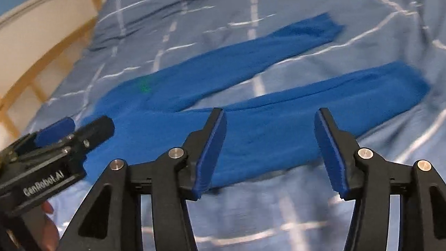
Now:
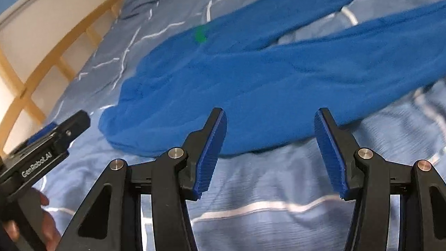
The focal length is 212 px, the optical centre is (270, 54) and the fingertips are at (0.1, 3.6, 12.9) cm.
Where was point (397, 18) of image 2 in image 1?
[296, 93]
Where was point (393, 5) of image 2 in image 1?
[303, 75]
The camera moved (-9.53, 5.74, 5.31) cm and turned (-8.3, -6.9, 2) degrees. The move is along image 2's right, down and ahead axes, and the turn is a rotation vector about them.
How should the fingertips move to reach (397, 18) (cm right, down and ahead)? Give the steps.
Match in image 1: (296, 93)
Lens distortion: too large to triangulate
Depth by eye ≈ 23.3 cm
Right of the camera ≈ 16.3 cm
Down from the camera ≈ -4.6 cm
Offset = (right, down, depth) - fingertips = (16.3, -4.6, 23.3) - (0.1, 3.6, 12.9) = (16.2, -8.2, 10.4) cm
Between the fingers? no
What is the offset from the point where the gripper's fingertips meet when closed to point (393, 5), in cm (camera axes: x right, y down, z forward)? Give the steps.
Match in image 1: (303, 75)
Lens distortion: too large to triangulate
Depth by eye ≈ 28.0 cm
Right of the camera ≈ 18.9 cm
Down from the camera ≈ -7.6 cm
Offset = (right, down, depth) - fingertips = (18.9, -7.6, 28.0) - (0.1, 3.6, 12.9) = (18.8, -11.2, 15.1) cm
Between the fingers? no
